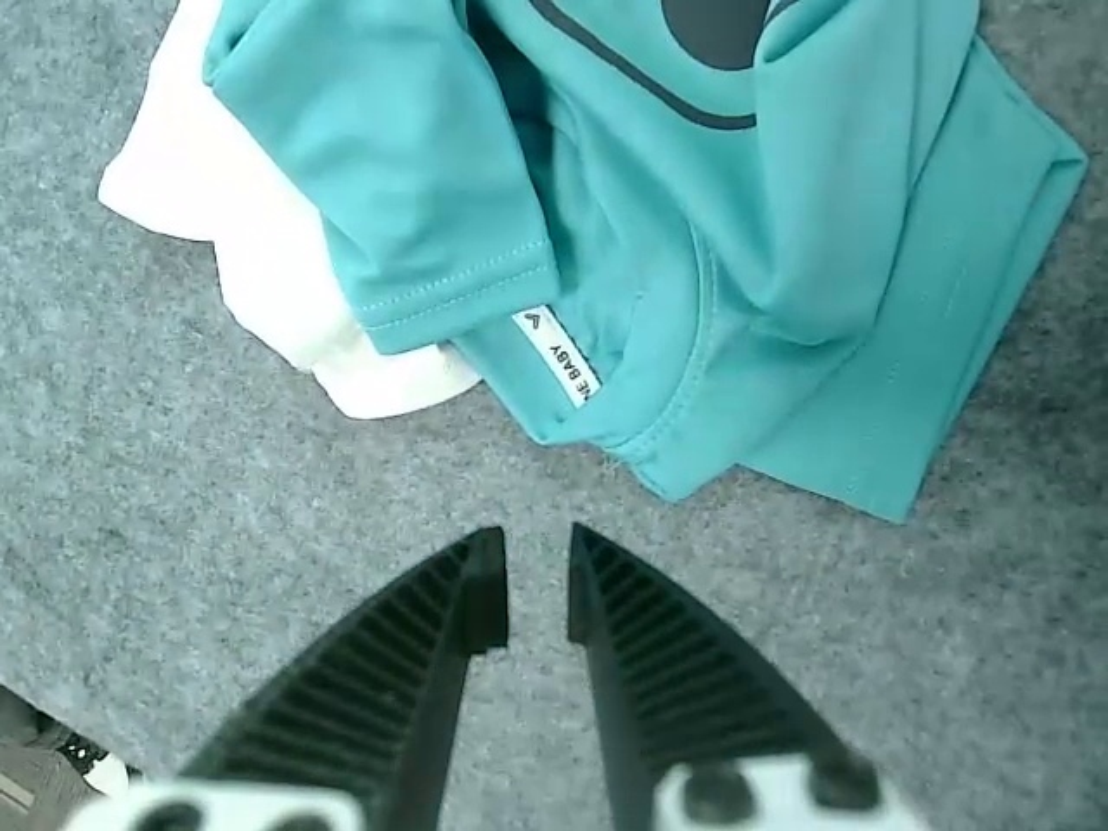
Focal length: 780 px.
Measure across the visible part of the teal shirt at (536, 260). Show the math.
Real span ≈ 23.0 cm
Edge pixels: (217, 260), (1041, 260)
Apparent span = 1041 - 217 = 824 px
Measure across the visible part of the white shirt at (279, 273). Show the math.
Real span ≈ 13.6 cm
Edge pixels: (147, 83), (380, 418)
Apparent span = √((380 - 147)² + (418 - 83)²) = 408 px
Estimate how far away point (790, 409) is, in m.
0.225
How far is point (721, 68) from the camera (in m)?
0.197
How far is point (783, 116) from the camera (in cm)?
18.2
